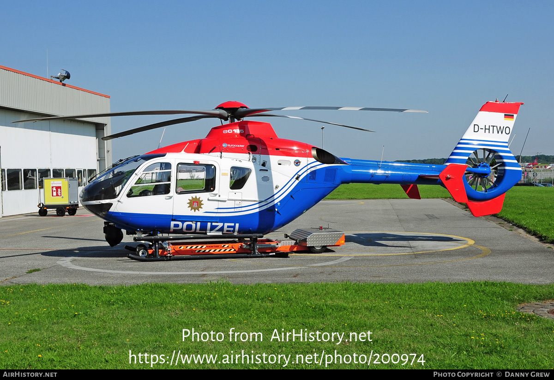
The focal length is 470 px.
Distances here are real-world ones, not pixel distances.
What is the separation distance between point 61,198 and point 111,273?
19397 millimetres

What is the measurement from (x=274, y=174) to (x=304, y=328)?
23.1 ft

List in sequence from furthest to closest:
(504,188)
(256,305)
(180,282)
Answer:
(504,188) > (180,282) > (256,305)

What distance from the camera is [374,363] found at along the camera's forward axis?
5.07 meters

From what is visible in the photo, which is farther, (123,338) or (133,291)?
(133,291)

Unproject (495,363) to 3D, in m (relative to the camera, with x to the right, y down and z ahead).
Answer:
(2.30, 1.83, 4.99)

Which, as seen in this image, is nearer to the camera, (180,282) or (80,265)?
(180,282)

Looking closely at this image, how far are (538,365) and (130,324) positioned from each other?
487 centimetres

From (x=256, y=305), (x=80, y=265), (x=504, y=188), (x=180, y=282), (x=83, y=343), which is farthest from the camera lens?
(x=504, y=188)

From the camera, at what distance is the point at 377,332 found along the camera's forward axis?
19.5 ft

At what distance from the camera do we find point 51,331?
19.9ft

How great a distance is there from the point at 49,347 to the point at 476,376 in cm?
470

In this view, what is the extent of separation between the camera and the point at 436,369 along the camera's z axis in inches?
193

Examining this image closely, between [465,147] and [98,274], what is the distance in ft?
38.0

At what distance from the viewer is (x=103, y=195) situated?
11.8 m

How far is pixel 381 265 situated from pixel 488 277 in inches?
96.6

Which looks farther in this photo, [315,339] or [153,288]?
[153,288]

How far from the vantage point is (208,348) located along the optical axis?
18.0 feet

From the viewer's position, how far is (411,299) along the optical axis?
7406 millimetres

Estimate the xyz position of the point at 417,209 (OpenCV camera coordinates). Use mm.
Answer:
(8798, 1217, 29734)

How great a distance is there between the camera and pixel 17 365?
501 cm

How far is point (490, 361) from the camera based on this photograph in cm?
504

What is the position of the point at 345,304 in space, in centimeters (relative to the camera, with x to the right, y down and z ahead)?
(103, 172, 712)
